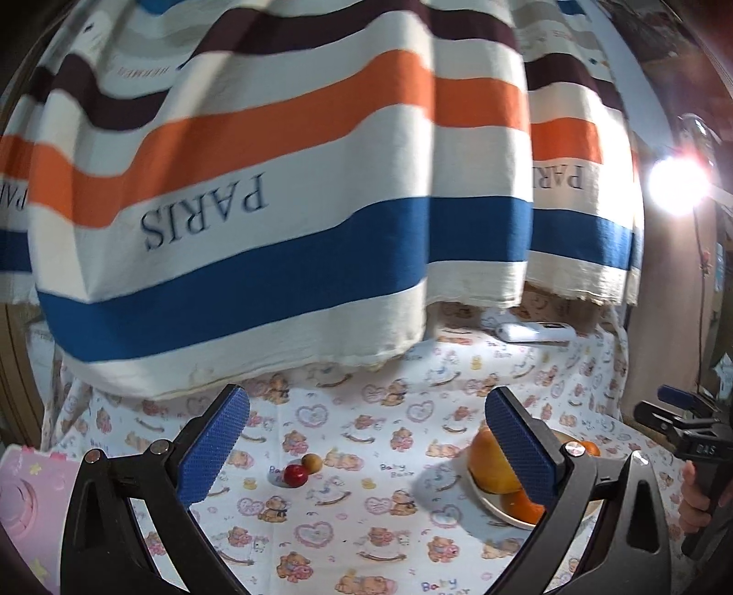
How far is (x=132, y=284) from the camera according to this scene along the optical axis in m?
0.19

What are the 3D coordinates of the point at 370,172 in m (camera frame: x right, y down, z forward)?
(0.004, -0.097, 0.189)

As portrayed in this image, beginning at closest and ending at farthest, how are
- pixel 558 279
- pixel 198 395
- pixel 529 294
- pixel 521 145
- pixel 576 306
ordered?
pixel 521 145, pixel 198 395, pixel 558 279, pixel 576 306, pixel 529 294

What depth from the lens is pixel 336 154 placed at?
208mm

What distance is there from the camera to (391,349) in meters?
0.20

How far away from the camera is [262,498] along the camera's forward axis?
0.751 feet

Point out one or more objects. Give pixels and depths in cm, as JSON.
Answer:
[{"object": "tan fruit", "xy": [310, 462], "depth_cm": 27.7}]

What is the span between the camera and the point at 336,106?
199 millimetres

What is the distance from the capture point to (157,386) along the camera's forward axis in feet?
0.66

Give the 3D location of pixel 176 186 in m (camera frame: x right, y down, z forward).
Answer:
(-0.166, -0.105, 0.191)

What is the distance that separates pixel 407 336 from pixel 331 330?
0.198 ft

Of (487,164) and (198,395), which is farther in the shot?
(198,395)

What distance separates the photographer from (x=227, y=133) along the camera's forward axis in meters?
0.20

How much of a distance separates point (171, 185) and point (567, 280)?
1.521 ft

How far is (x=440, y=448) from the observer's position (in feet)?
1.09

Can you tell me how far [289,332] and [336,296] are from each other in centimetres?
5.2

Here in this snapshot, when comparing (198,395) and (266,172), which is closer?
(266,172)

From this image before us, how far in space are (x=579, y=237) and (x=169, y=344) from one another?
1.586 ft
